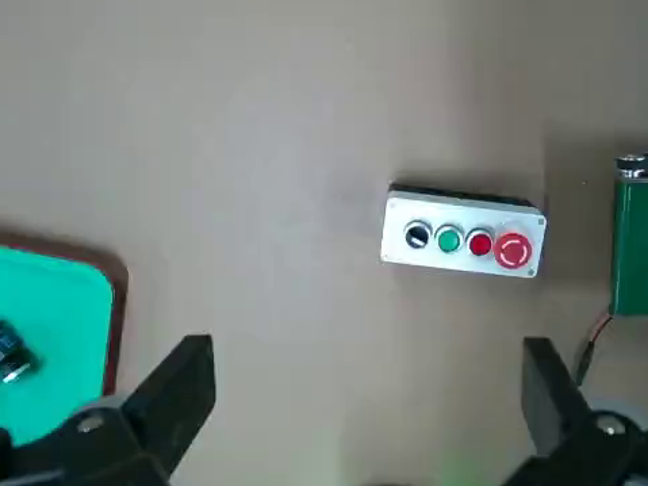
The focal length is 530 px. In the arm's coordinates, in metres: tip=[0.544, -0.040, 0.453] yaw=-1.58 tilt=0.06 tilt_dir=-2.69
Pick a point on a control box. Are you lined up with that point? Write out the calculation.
Control box: at (447, 229)
Going straight down, the gripper lands at: (388, 148)
Gap right in the image ≈ 0.061 m
Gap up in the image ≈ -0.077 m
Image right, in the arm's axes = (cos(yaw), sin(yaw)) = (cos(-1.58), sin(-1.58)) = (-0.009, -1.000)
Image up, in the arm's axes = (-sin(yaw), cos(yaw)) = (1.000, -0.009)
Move = gap right · image right + gap up · image up = 0.061 · (-0.009, -1.000) + (-0.077) · (1.000, -0.009) = (-0.078, -0.060) m
Goal = tip + move = (0.544, -0.040) + (-0.078, -0.060) = (0.466, -0.100) m
Distance to move = √((-0.078)² + (-0.060)²) = 0.098 m
Lined up (within 0.02 m)? 0.098 ≥ 0.02, so no
